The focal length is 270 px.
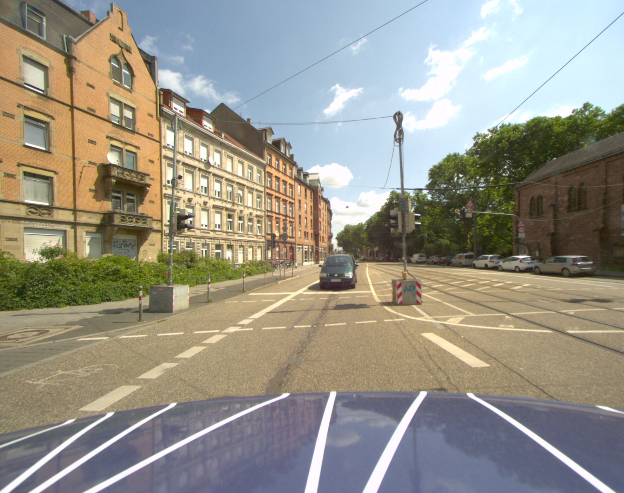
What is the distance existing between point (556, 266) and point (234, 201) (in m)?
31.6

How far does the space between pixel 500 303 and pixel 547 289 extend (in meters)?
5.17

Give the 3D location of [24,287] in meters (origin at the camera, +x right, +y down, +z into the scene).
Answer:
(-8.81, 1.29, 8.98)

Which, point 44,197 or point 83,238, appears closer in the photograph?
point 44,197

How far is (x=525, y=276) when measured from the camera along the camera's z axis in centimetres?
1743

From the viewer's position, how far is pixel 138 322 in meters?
7.52

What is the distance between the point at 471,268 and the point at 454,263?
8.60m

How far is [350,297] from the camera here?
10.3m

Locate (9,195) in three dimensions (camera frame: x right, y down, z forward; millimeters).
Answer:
(-16908, -2800, 16721)

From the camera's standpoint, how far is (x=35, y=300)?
29.3 feet

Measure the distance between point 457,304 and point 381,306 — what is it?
2424 mm

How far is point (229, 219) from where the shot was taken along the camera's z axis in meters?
32.2

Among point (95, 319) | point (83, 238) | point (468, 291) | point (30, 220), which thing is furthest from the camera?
point (83, 238)

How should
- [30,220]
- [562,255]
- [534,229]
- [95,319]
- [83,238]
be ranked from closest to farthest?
[95,319] → [30,220] → [83,238] → [562,255] → [534,229]

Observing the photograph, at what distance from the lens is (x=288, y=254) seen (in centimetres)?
4392

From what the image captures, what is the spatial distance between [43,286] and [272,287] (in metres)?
8.90

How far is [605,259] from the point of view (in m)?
20.8

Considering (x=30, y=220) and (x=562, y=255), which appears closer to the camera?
(x=30, y=220)

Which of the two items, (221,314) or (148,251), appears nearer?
(221,314)

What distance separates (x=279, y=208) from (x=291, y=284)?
26573mm

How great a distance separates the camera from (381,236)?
74.2m

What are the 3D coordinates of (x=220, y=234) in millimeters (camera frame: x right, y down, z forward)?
(-9980, -1315, 30593)

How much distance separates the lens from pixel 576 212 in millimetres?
23566
